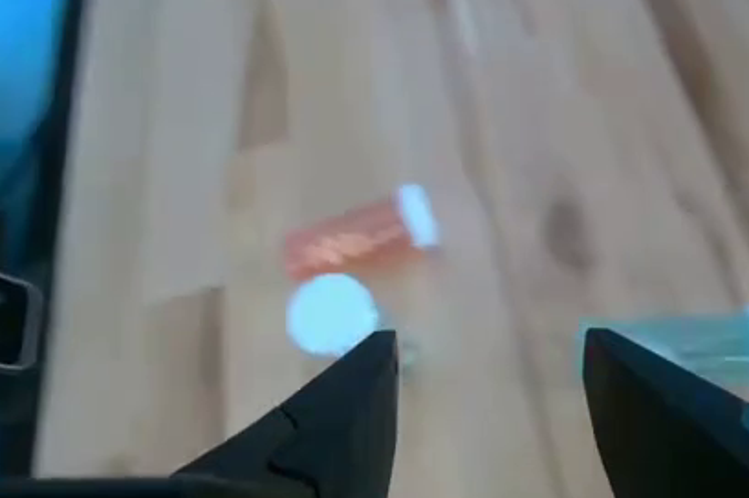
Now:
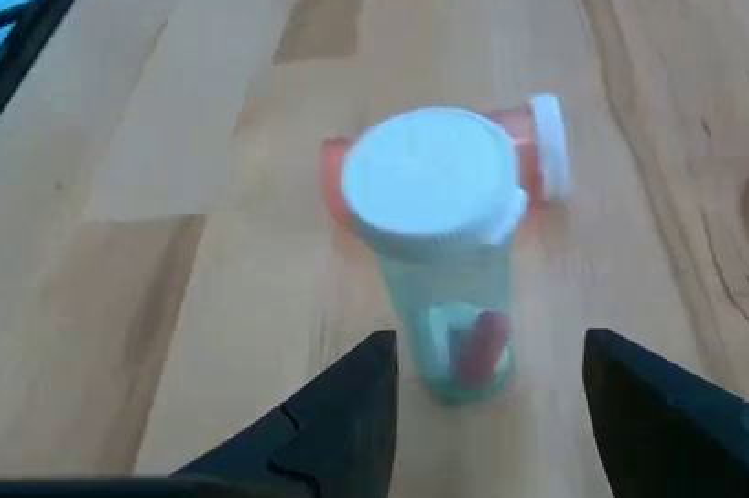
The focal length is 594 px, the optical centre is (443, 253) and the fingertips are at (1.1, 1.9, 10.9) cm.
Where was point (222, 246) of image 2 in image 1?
[240, 307]
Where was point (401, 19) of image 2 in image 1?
[320, 99]
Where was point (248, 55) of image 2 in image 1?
[217, 146]
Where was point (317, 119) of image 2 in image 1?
[279, 199]
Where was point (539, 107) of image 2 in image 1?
[407, 197]
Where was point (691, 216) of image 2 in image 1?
[513, 241]
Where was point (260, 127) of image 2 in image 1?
[241, 208]
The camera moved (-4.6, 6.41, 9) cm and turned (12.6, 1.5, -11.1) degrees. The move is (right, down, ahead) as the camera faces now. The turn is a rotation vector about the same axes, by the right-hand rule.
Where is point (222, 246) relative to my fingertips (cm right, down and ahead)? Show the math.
In image 1: (240, 307)
Lens distortion: small
Without the rotation = (240, 307) rotated by (-12.6, -1.5, 11.1) degrees = (194, 399)
Disparity in y = 399 - 246 = 153 px
Pixels from centre = 399 - 253 = 146 px
Depth = (focal length * move down - pixels from centre * move ahead) / disparity = (594 * 6.41 - 146 * 9) / 153 = (3807.54 - 1314) / 153 = 2493.54 / 153 = 16.3 cm
Right of the camera = (x - centre x) * depth / focal length = (222 - 443) * 16.3 / 594 = -6.1 cm
Down from the camera = (y - centre y) * depth / focal length = (246 - 253) * 16.3 / 594 = -0.2 cm
Offset = (right, down, depth) - fingertips = (-6.1, -0.2, 16.3) - (1.1, 1.9, 10.9) = (-7.2, -2.1, 5.4) cm
If I closed now, would that point be between the fingertips? no
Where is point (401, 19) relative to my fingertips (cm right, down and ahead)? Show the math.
In image 1: (320, 99)
Lens distortion: small
Without the rotation = (320, 99) rotated by (-12.6, -1.5, 11.1) degrees = (327, 210)
Disparity in y = 210 - 19 = 191 px
Pixels from centre = 210 - 253 = -43 px
Depth = (focal length * move down - pixels from centre * move ahead) / disparity = (594 * 6.41 - (-43) * 9) / 191 = (3807.54 - (-387)) / 191 = 4194.54 / 191 = 22.0 cm
Right of the camera = (x - centre x) * depth / focal length = (401 - 443) * 22.0 / 594 = -1.6 cm
Down from the camera = (y - centre y) * depth / focal length = (19 - 253) * 22.0 / 594 = -8.7 cm
Offset = (right, down, depth) - fingertips = (-1.6, -8.7, 22.0) - (1.1, 1.9, 10.9) = (-2.7, -10.6, 11.1) cm
If I closed now, would that point be between the fingertips? no
